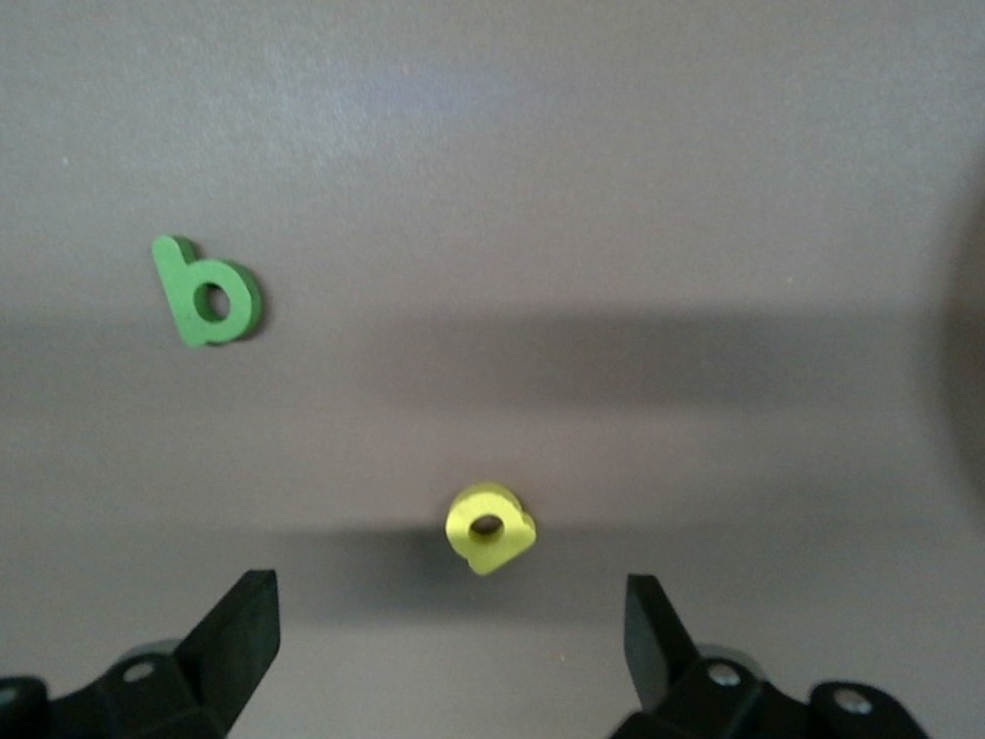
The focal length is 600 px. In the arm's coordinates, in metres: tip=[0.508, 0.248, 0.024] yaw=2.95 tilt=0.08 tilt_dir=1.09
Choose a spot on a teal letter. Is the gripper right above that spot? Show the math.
Teal letter: pixel (190, 277)
Where the gripper would land: (463, 545)
Gap right in the image ≈ -0.076 m
Gap up in the image ≈ 0.084 m
Image right, in the arm's axes = (cos(yaw), sin(yaw)) = (cos(2.95), sin(2.95)) = (-0.982, 0.190)
Image up, in the arm's axes = (-sin(yaw), cos(yaw)) = (-0.190, -0.982)
Move = gap right × image right + gap up × image up = -0.076 × (-0.982, 0.190) + 0.084 × (-0.190, -0.982) = (0.059, -0.097) m
Goal = tip + move = (0.508, 0.248) + (0.059, -0.097) = (0.567, 0.151) m
Distance to move = √(0.059² + (-0.097)²) = 0.114 m
Lined up (within 0.02 m)? 0.114 ≥ 0.02, so no
